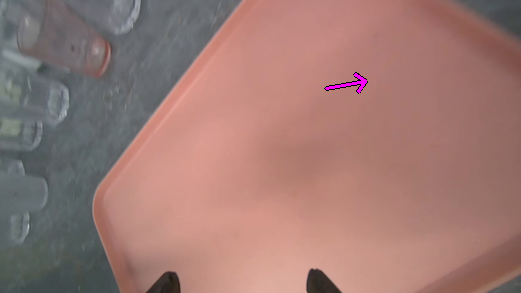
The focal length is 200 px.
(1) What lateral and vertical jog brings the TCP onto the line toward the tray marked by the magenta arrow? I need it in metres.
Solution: right 0.099, then up 0.072
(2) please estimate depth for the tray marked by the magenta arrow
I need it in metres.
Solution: 0.157
